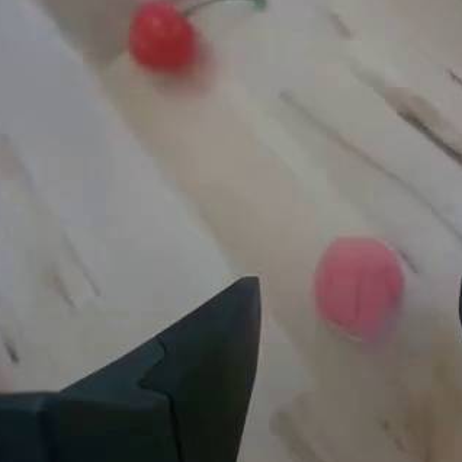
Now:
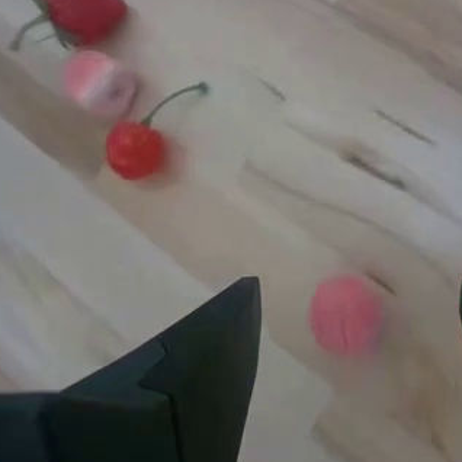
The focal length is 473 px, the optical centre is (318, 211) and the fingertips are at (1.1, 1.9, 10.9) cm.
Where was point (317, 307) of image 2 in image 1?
[327, 268]
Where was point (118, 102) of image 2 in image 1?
out of view
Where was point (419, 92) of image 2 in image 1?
out of view
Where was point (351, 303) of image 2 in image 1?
[367, 272]
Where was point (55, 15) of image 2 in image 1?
out of view
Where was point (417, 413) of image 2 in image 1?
[412, 422]
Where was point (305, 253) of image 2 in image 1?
[327, 205]
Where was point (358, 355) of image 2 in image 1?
[362, 332]
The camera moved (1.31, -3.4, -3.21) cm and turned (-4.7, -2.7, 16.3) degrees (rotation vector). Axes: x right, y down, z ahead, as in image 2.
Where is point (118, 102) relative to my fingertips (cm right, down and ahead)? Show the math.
In image 1: out of view, so can't triangulate
Estimated depth ≈ 21.3 cm
Right of the camera = (x - centre x) * depth / focal length = (118 - 318) * 21.3 / 473 = -9.0 cm
Down from the camera = (y - centre y) * depth / focal length = (102 - 211) * 21.3 / 473 = -4.9 cm
Offset = (right, down, depth) - fingertips = (-9.0, -4.9, 21.3) - (1.1, 1.9, 10.9) = (-10.1, -6.8, 10.4) cm
Between the fingers? no
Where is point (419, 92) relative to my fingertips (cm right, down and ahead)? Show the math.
In image 1: out of view, so can't triangulate
Estimated depth ≈ 18.8 cm
Right of the camera = (x - centre x) * depth / focal length = (419 - 318) * 18.8 / 473 = 4.0 cm
Down from the camera = (y - centre y) * depth / focal length = (92 - 211) * 18.8 / 473 = -4.7 cm
Offset = (right, down, depth) - fingertips = (4.0, -4.7, 18.8) - (1.1, 1.9, 10.9) = (2.9, -6.6, 7.9) cm
Between the fingers? no
